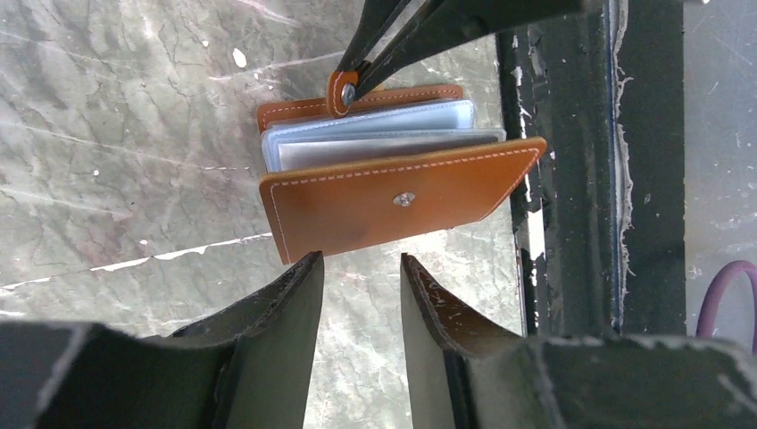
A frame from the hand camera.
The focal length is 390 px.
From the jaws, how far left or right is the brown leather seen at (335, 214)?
Left 0.4 inches
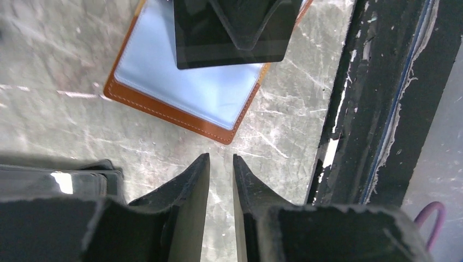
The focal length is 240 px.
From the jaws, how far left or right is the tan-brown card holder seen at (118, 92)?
Left 3.0 inches
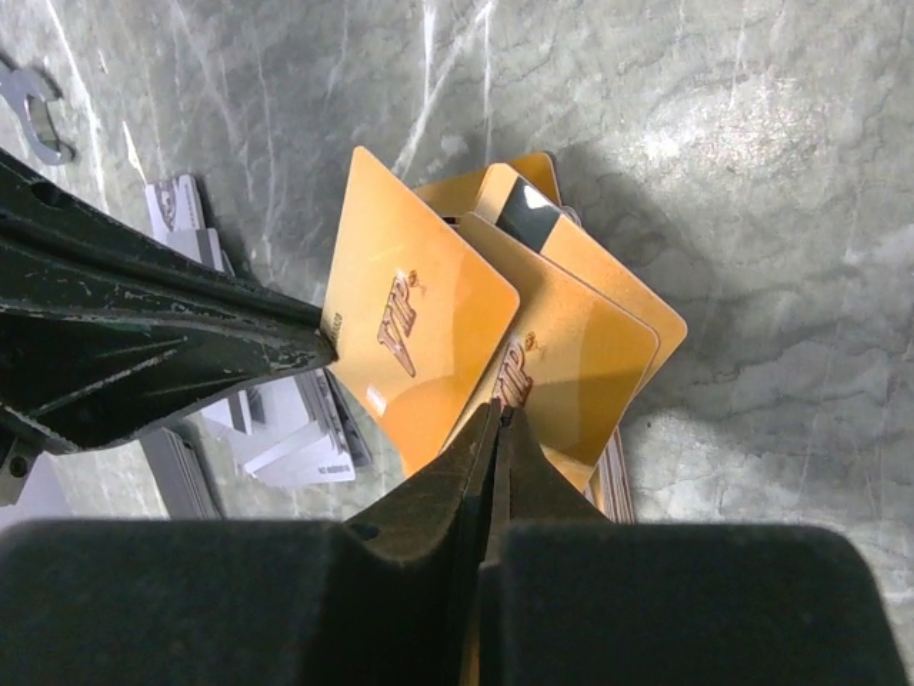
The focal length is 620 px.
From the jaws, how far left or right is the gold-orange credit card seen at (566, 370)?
Right 0.6 inches
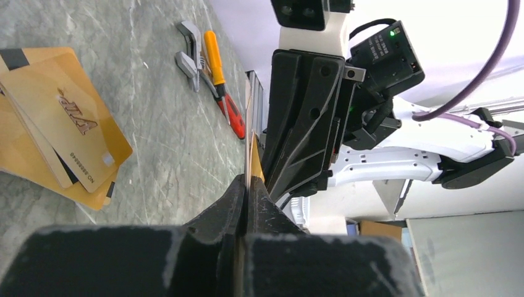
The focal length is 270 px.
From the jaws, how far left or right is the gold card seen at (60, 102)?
Left 4.9 inches
